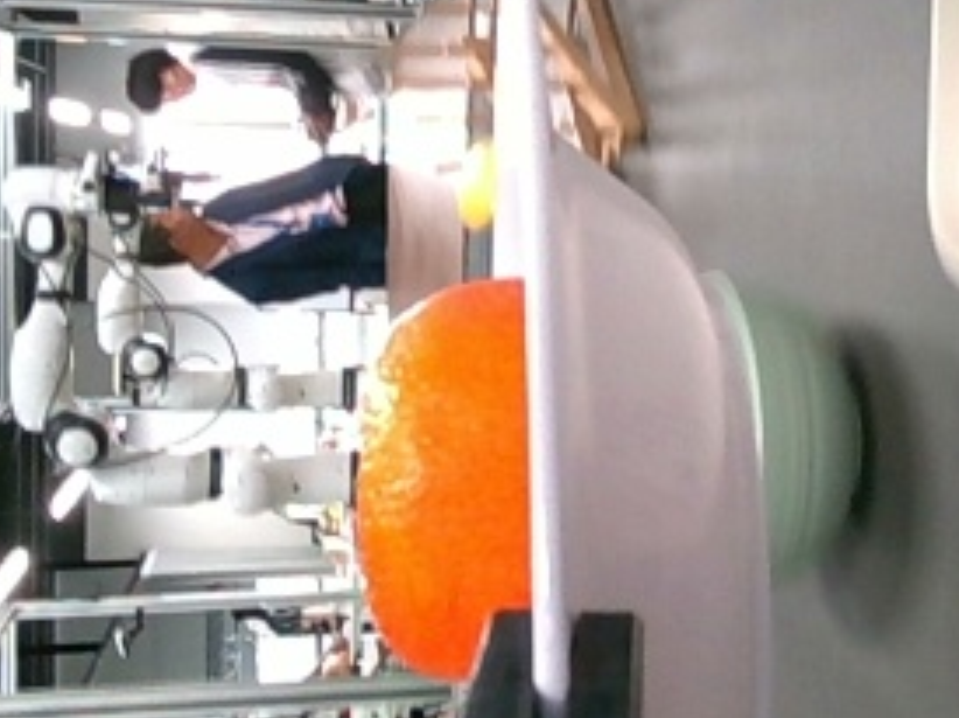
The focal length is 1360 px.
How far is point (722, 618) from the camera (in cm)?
17.0
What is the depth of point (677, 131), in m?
0.861
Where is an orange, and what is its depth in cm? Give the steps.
Pixel: (449, 404)
Opposite edges: (439, 293), (446, 678)
Size in the image = √((446 − 439)² + (678 − 293)²) = 385 px
Physical size ≈ 5.7 cm
Distance from the camera = focal length × physical size / size in the image = 1360 × 5.7 / 385 = 20.1 cm
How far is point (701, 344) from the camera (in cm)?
18.2
